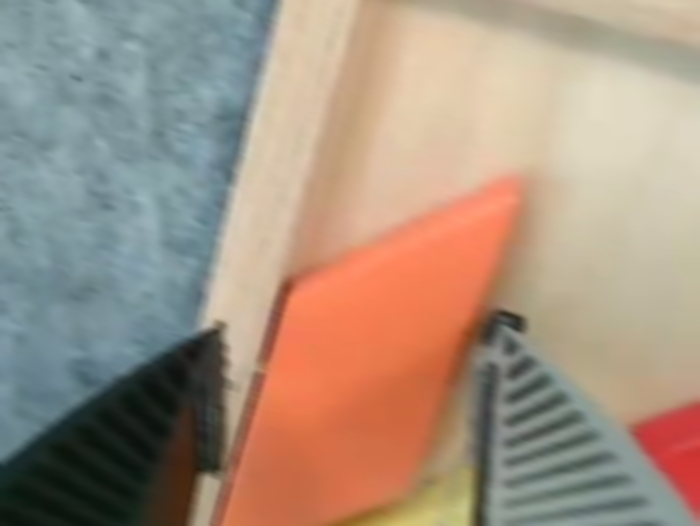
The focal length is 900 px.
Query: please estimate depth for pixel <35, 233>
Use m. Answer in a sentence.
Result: Along the camera's viewing axis, pixel <35, 233> is 0.136 metres out.
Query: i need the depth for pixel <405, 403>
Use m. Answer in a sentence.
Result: The distance from the camera to pixel <405, 403> is 0.131 metres.
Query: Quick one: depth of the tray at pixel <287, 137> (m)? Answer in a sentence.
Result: The z-distance from the camera to the tray at pixel <287, 137> is 0.118 metres.
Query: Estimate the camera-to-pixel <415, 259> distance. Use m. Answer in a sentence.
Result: The depth of pixel <415, 259> is 0.123 metres.
